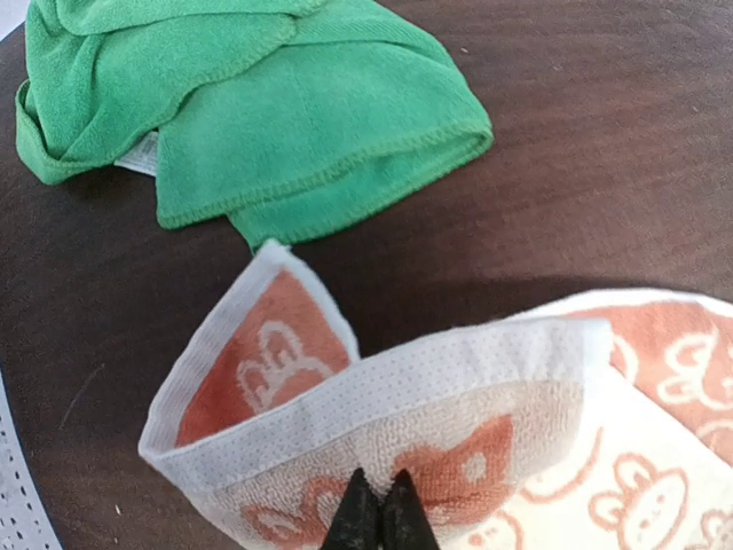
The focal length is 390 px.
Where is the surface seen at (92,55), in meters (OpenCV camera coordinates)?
(-0.159, -0.129, 0.149)

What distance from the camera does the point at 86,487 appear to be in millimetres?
146

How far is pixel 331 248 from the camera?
0.157 meters

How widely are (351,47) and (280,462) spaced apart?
16.7 centimetres

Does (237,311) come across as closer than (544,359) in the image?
No

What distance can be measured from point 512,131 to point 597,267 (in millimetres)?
73

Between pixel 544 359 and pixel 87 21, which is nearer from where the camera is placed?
pixel 544 359

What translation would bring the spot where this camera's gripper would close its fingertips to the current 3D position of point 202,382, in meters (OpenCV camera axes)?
(-0.069, -0.016, 0.044)

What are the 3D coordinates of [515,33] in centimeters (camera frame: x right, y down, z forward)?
(7.6, -13.7, 16.9)

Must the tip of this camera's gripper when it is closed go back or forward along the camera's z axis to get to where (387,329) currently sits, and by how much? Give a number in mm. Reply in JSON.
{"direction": "forward", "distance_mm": 59}

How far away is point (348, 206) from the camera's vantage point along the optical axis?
0.156 metres

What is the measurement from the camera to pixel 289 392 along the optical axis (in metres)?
0.144

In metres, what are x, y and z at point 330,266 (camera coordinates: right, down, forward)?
(-0.019, -0.008, 0.156)

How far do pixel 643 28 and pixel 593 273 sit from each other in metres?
0.180

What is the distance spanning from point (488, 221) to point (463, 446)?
10.0 centimetres

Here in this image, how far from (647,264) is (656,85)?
0.374 feet

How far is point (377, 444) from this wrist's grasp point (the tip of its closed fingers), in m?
0.017

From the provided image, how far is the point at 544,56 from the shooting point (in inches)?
6.56

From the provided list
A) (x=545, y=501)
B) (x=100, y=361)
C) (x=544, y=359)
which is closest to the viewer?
(x=544, y=359)

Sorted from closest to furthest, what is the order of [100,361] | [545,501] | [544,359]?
[544,359], [545,501], [100,361]

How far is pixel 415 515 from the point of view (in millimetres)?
69

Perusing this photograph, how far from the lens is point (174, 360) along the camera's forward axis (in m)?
0.154

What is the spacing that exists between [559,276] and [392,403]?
0.343 feet

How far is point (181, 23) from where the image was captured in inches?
5.57

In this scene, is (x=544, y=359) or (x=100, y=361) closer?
(x=544, y=359)

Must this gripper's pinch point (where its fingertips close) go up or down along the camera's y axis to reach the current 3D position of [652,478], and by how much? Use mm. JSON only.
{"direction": "down", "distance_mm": 36}

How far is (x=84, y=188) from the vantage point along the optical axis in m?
0.167
